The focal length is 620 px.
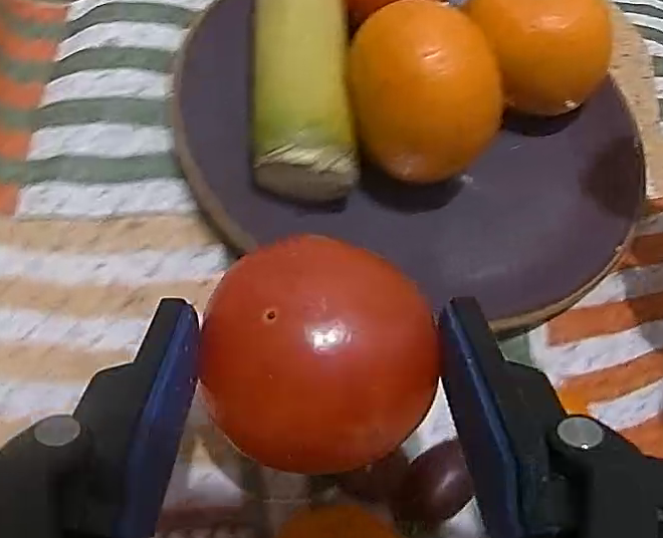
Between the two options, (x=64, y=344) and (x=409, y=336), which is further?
(x=64, y=344)

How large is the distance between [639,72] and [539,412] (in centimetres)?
26.4

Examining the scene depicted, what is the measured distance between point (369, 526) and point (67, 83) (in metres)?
0.191

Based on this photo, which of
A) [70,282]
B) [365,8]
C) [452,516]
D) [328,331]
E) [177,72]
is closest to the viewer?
[328,331]

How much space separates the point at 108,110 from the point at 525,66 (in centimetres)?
16.1

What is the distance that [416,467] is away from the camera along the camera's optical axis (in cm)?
16.8

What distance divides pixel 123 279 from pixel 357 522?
0.107 m

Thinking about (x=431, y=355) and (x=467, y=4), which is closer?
(x=431, y=355)

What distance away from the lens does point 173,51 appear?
0.230 m

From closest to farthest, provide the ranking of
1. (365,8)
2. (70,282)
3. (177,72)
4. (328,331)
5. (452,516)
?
(328,331) → (452,516) → (70,282) → (177,72) → (365,8)

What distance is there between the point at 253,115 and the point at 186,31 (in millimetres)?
65

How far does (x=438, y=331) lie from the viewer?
0.122 m

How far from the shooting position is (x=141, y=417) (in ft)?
0.276

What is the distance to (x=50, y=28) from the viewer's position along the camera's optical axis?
0.772 ft

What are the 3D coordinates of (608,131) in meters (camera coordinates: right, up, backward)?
(0.121, 0.056, -0.245)

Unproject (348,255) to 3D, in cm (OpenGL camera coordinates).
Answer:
(0.3, 0.3, -12.1)

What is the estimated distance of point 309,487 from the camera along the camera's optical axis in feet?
0.559

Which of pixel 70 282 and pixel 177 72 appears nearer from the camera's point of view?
pixel 70 282

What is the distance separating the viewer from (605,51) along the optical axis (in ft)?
0.741

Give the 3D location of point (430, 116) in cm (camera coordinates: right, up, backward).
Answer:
(3.1, 4.7, -18.5)

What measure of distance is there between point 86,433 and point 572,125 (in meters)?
0.238

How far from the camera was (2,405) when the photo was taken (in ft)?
0.536

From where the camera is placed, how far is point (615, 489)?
0.070 meters
